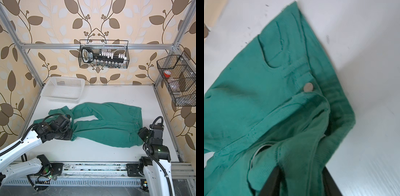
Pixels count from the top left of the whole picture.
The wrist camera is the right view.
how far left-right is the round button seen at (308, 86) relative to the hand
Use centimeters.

Right 1.8 centimeters.

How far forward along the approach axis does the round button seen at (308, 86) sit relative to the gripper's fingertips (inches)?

4.7 inches.

